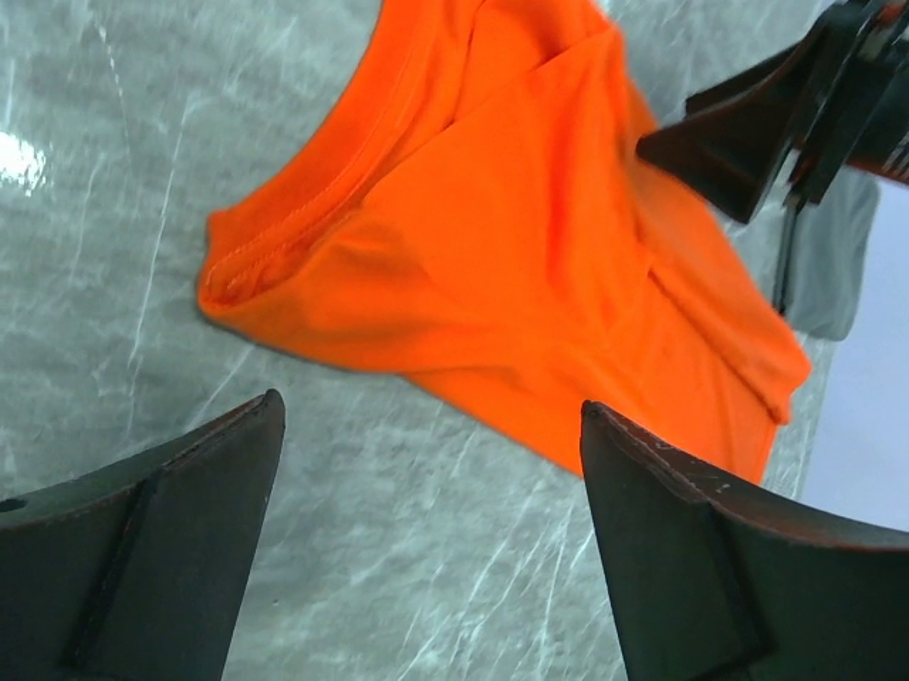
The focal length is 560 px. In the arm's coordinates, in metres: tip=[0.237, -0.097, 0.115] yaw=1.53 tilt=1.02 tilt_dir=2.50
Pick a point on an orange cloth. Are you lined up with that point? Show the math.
Orange cloth: pixel (469, 237)
Where the gripper would land if lowered straight down: (263, 365)
Error right in the image ≈ 0.096 m
Error up in the image ≈ 0.057 m
Image right, in the arm's axes = (cos(yaw), sin(yaw)) = (cos(1.53), sin(1.53)) = (0.041, 0.999)
Image up, in the arm's axes = (-sin(yaw), cos(yaw)) = (-0.999, 0.041)
Move = error right × image right + error up × image up = 0.096 × (0.041, 0.999) + 0.057 × (-0.999, 0.041) = (-0.053, 0.098) m
Target = tip + move = (0.237, -0.097) + (-0.053, 0.098) = (0.184, 0.001) m
Distance to move = √((-0.053)² + 0.098²) = 0.111 m
Lined up (within 0.02 m)? 0.111 ≥ 0.02, so no
